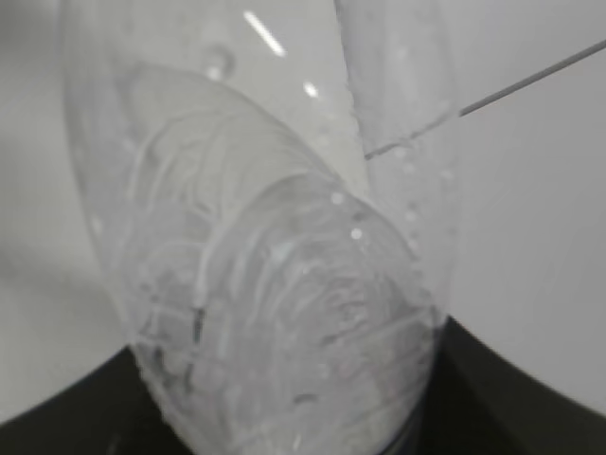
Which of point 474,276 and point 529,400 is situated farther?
point 474,276

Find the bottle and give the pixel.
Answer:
(275,274)

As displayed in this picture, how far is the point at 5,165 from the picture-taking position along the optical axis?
21.7 centimetres

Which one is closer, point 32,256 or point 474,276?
point 32,256

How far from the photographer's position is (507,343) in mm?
394

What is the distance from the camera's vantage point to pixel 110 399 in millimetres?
70

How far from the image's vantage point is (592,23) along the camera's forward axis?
37.2 cm

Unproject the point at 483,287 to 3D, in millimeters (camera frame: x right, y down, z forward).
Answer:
(157, 68, 410)

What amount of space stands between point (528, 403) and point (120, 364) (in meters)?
0.065

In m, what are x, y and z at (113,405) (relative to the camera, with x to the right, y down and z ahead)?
(-0.028, 0.028, 0.068)

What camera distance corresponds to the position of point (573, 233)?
0.387 metres

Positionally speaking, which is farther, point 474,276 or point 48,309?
point 474,276

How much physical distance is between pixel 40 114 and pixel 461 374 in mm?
246

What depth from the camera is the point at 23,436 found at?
0.199ft

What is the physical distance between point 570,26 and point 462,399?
0.403 metres

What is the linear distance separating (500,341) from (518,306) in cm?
3.4

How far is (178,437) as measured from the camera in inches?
3.46

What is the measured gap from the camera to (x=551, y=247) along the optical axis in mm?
393
